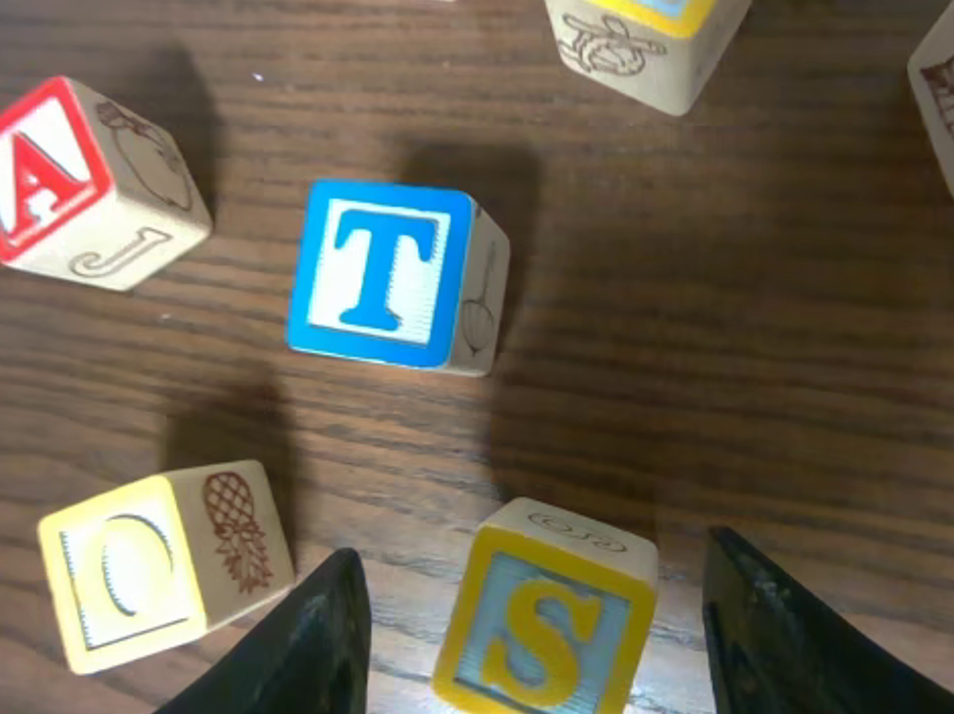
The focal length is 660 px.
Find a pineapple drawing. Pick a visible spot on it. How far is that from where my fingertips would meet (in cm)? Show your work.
Where the fingertips would meet: at (515, 599), depth ≈ 9.5 cm
Pineapple drawing: at (228, 495), depth ≈ 13.0 cm
Ahead = object depth - fingertip depth = 13.0 - 9.5 = 3.5 cm
Right of the fingertips ≈ -5.7 cm
Down from the fingertips ≈ -0.8 cm
Total distance = √(ahead² + right² + down²) = √(3.5² + (-5.7)² + (-0.8)²) = 6.7 cm
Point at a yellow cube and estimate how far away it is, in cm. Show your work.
Pixel: (165, 554)
Edge pixels: (138, 481), (191, 640)
Size in the image = √((191 - 138)² + (640 - 481)²) = 168 px
Real size ≈ 3.0 cm
Depth = focal length · real size / size in the image = 660 · 3.0 / 168 = 11.8 cm
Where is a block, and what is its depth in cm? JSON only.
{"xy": [92, 211], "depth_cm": 12.5}
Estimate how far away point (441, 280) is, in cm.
10.9
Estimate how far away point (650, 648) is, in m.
0.13
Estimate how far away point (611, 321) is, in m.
0.13
